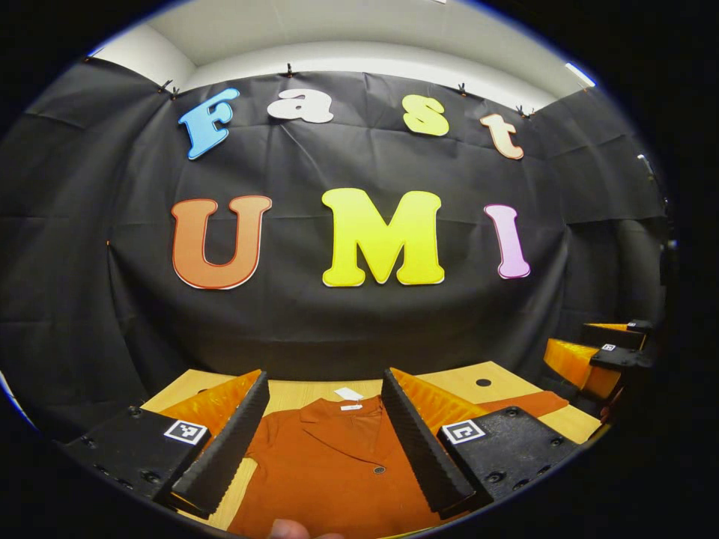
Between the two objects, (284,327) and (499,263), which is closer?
(284,327)

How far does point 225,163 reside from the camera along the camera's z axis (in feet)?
1.924

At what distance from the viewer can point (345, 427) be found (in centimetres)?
41.2

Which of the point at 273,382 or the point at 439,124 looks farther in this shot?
the point at 439,124

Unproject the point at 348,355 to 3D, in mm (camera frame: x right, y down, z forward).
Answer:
(-26, 276, 641)

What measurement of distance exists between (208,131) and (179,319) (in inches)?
28.36

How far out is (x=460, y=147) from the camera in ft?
2.323

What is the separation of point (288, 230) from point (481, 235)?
58.7 cm

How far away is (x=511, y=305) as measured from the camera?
72.2cm

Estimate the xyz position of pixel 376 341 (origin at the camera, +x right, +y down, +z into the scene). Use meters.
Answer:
(0.051, 0.228, 0.643)

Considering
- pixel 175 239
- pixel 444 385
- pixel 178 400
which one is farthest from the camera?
pixel 444 385

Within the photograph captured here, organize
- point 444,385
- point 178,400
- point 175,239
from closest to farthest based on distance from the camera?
point 178,400
point 175,239
point 444,385

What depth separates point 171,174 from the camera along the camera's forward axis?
549mm

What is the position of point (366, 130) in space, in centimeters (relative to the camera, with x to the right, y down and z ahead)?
(3.8, -51.1, 65.8)

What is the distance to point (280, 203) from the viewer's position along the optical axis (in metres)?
0.611

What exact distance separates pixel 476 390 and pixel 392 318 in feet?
1.234

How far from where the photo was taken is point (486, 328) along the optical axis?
0.710 meters

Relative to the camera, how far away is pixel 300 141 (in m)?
0.624

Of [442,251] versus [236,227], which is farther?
[442,251]

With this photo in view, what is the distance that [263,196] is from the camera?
0.604m

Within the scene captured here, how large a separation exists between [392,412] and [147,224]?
823 millimetres

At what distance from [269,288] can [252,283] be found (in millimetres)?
53

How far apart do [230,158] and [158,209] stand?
29.7 centimetres
